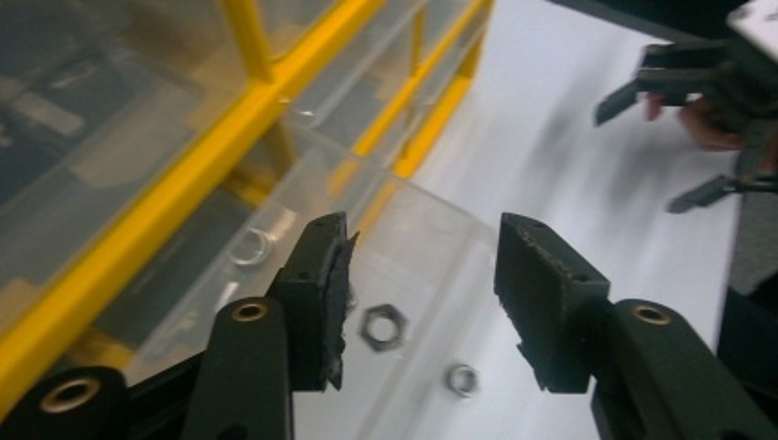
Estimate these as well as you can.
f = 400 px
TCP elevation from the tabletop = 8.5 inches.
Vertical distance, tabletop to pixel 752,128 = 4.3 inches.
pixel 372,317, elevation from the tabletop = 0.0 inches.
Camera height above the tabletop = 12.6 inches.
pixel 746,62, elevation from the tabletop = 5.0 inches.
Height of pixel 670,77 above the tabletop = 3.9 inches.
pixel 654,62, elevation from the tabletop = 3.8 inches.
